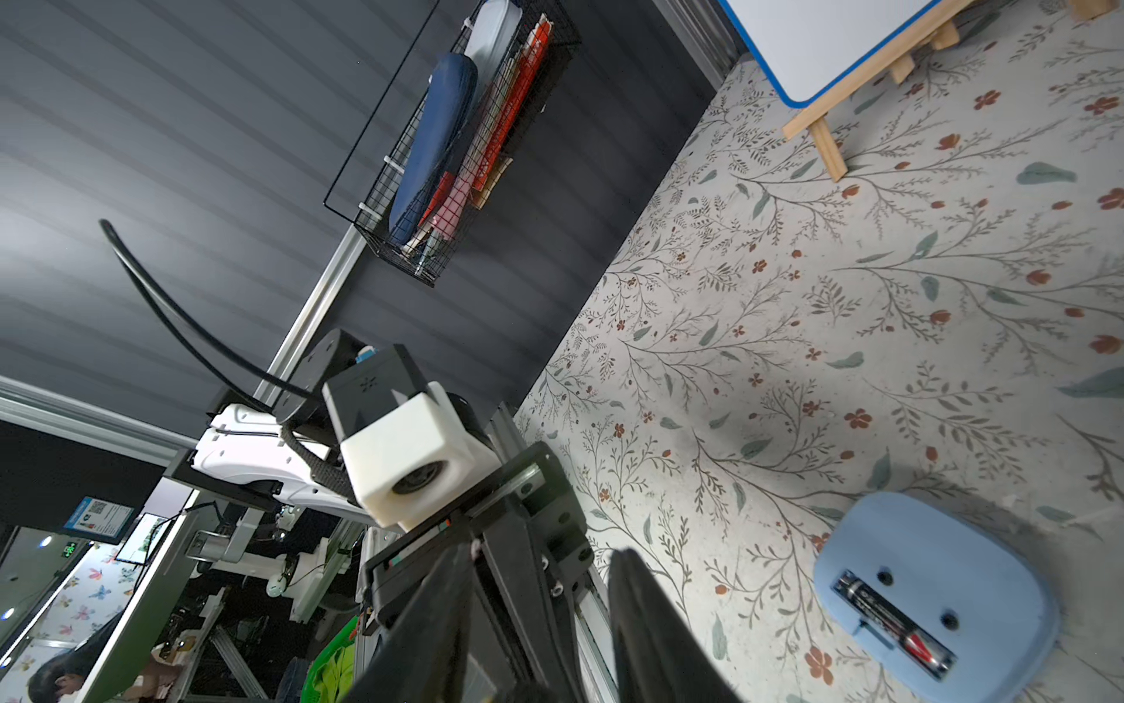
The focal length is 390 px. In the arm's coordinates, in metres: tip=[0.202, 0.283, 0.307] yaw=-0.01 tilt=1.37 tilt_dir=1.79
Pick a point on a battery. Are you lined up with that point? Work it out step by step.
Battery: pixel (915, 640)
Where the gripper would land if lowered straight down: (926, 702)
Offset right in the image: about 0.018 m (measured in the arm's xy plane; from this camera angle, the point appears left of the landing spot)
Offset up in the image: about 0.020 m
Image right, in the arm's axes = (cos(yaw), sin(yaw)) = (cos(-0.01), sin(-0.01)) = (1.000, -0.010)
Image up, in the arm's axes = (-sin(yaw), cos(yaw)) = (0.010, 1.000)
Move = offset right * image right + offset up * image up = 0.018 * (1.000, -0.010) + 0.020 * (0.010, 1.000) = (0.018, 0.020) m
New position = tip + move = (0.202, 0.283) + (0.018, 0.020) = (0.220, 0.303) m
Length of the move = sqrt(0.018^2 + 0.020^2) = 0.027 m
Lined up (within 0.02 m)? 0.027 >= 0.02, so no
